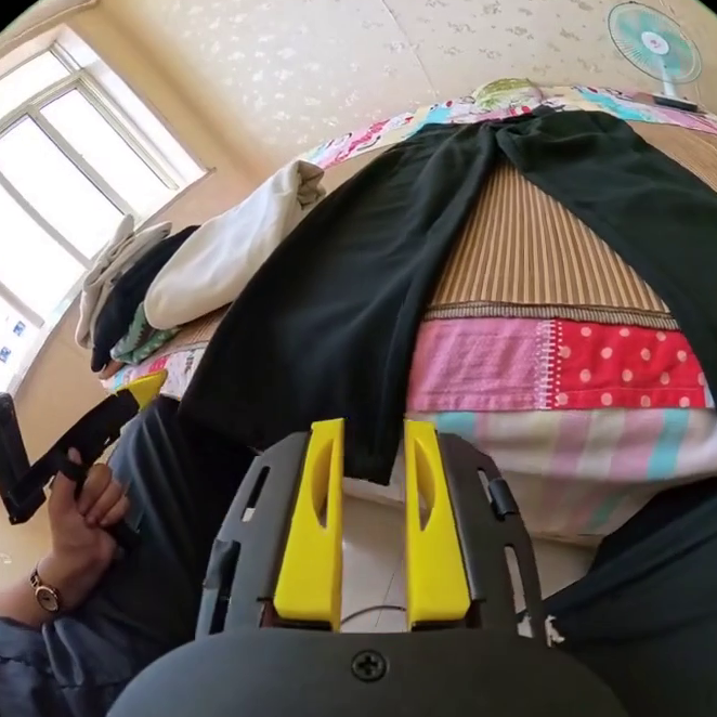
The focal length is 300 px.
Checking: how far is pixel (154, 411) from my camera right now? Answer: 43.7 centimeters
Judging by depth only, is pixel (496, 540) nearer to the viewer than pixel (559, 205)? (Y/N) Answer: Y
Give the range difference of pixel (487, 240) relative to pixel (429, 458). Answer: 19.0 centimeters
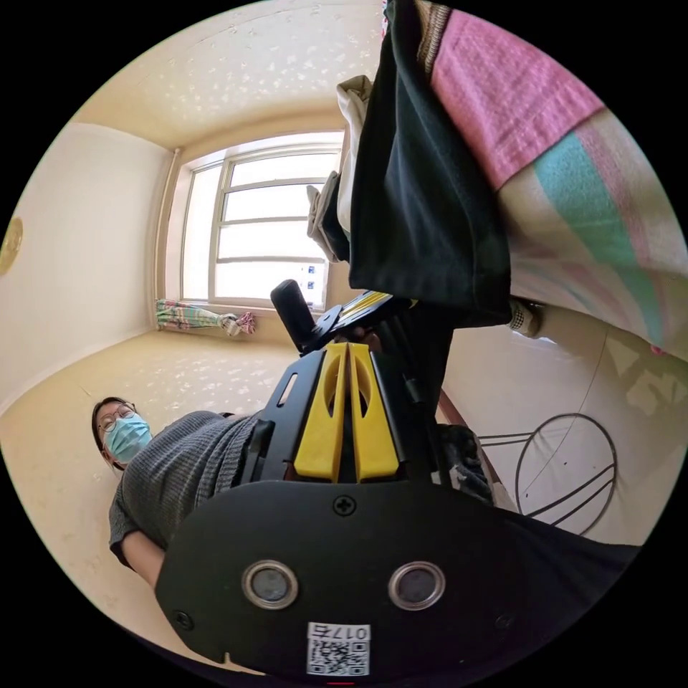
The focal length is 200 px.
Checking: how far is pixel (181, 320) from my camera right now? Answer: 197.6 centimeters
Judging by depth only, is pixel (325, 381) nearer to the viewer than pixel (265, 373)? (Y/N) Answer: Y
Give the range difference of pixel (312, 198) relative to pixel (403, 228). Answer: 44.8 centimeters
